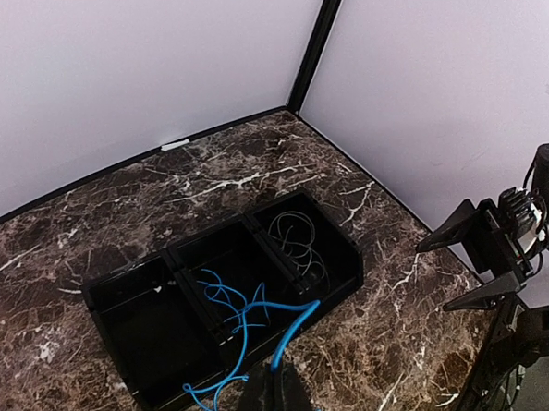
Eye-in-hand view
<question>What depth does the camera see point [345, 25] at? Measure in mm.</question>
<answer>roughly 662 mm</answer>
<question>I want the one farther from the camera, point [230, 147] or point [229, 271].</question>
<answer>point [230, 147]</answer>
<question>What depth would a depth sensor at the camera report for point [327, 273]? Measure in mm.</question>
<answer>roughly 504 mm</answer>
<question>What's the distance from my viewpoint to point [306, 86]? Measure in mm.</question>
<answer>roughly 811 mm</answer>
